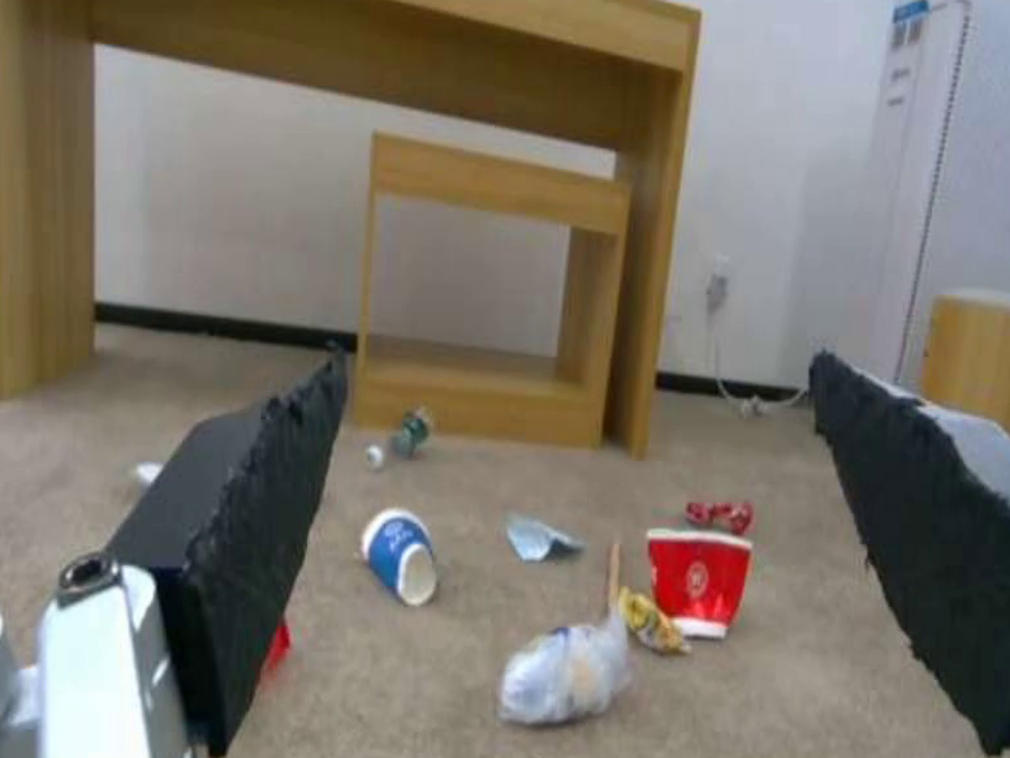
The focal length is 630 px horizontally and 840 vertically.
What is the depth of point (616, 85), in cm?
168.4
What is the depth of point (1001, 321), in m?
1.363
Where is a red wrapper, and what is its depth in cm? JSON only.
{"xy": [702, 568], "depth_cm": 89.4}
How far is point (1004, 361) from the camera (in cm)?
135.4
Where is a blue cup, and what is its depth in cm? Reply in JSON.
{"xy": [397, 552], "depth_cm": 84.4}
